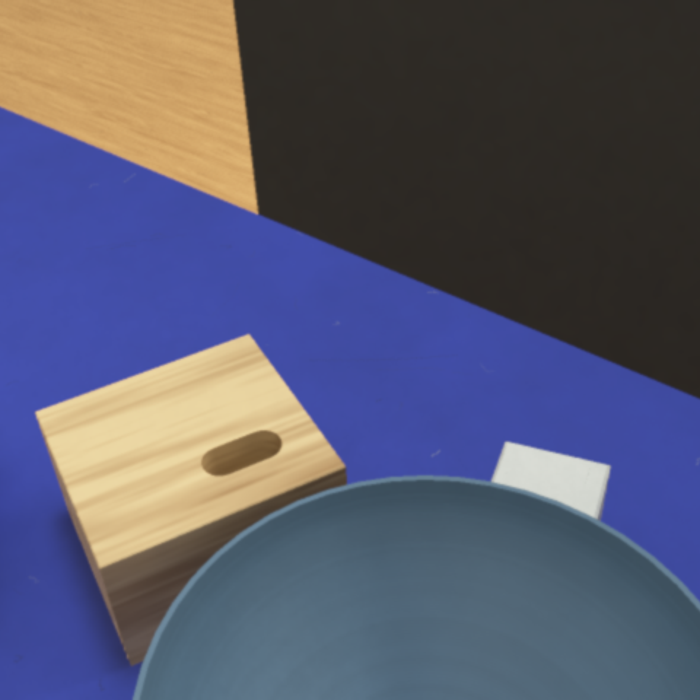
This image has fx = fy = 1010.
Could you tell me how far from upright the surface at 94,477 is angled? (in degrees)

90°.

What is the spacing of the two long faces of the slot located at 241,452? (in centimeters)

1.4 cm.

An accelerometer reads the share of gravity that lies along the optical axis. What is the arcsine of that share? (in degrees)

41°.

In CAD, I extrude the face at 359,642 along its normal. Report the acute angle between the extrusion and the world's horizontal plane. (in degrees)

50°.

